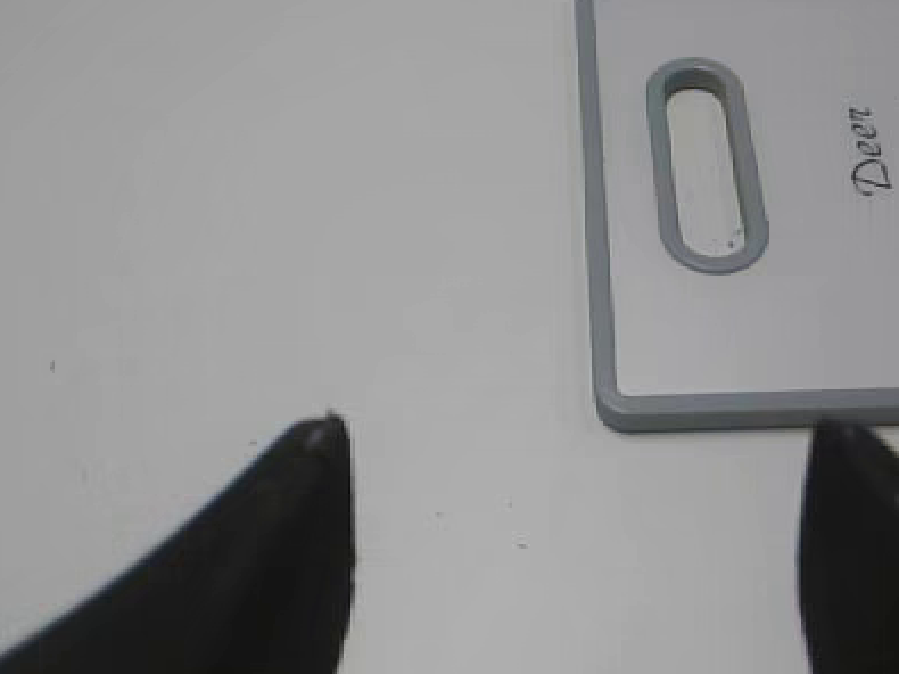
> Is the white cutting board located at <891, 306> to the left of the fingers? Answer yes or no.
no
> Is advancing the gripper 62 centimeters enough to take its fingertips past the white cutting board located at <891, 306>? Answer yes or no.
yes
